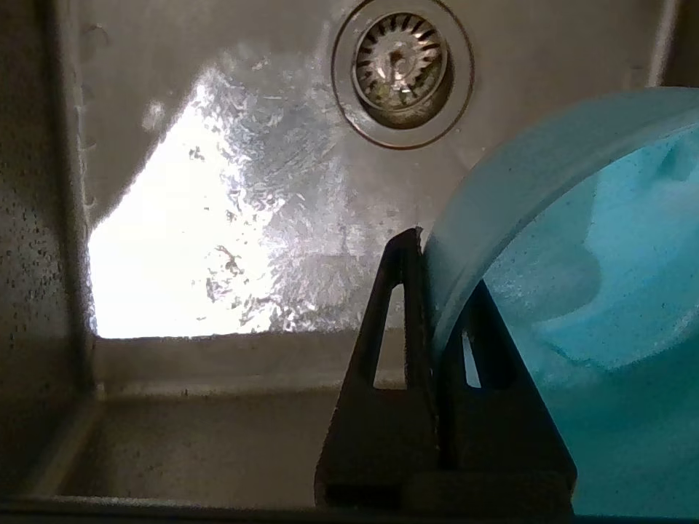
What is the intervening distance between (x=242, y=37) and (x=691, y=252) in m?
0.312

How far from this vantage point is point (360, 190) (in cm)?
39.6

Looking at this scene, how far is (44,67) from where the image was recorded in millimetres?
317

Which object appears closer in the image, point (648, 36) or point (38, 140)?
point (38, 140)

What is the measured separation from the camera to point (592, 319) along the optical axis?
0.162m

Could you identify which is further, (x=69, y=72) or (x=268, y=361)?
(x=268, y=361)

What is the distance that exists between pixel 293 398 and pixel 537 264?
30.6 cm

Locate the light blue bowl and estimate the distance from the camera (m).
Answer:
(667,306), 0.156 m

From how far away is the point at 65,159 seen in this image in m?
0.340

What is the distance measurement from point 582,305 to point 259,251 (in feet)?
0.912

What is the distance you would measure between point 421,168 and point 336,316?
0.149 metres

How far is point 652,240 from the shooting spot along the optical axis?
0.150 m

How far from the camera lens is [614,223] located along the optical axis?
0.150 metres

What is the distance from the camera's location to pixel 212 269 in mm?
387

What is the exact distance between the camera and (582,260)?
0.157 metres

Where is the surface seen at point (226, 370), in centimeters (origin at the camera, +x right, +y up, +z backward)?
(-10.5, -9.4, -41.4)

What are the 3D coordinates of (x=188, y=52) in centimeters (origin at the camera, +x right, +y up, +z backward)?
(-11.2, 14.6, -33.8)
